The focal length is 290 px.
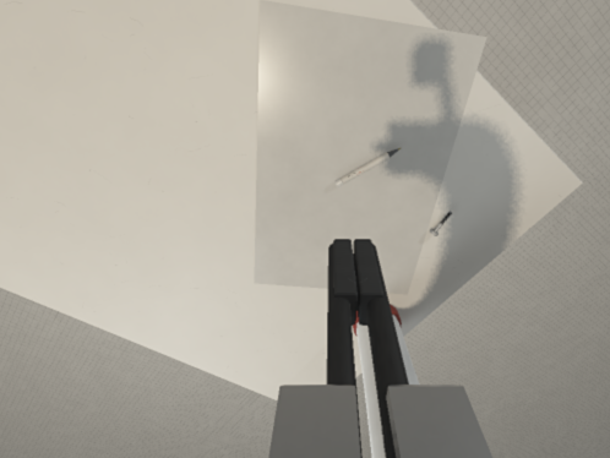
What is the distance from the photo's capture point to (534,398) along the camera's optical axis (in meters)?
1.754

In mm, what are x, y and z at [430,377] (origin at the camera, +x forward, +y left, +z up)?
(1675, -729, -856)

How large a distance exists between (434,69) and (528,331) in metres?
1.702

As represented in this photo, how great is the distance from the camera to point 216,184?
0.440 metres

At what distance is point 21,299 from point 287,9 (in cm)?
177.5

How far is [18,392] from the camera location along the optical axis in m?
1.778

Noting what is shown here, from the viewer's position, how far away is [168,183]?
44.2 cm

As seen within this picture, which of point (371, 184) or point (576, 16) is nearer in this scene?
point (371, 184)

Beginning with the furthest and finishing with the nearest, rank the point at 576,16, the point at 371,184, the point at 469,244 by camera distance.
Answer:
the point at 576,16
the point at 469,244
the point at 371,184

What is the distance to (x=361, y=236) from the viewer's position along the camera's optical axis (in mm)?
473

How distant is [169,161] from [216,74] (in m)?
0.137

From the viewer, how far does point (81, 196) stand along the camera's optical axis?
1.501 feet

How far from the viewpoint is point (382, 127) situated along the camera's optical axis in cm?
39.0

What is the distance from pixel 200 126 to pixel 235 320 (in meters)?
0.348

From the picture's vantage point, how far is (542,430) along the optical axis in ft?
6.282

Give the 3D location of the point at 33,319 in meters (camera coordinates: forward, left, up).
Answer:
(1.516, 1.261, -0.417)
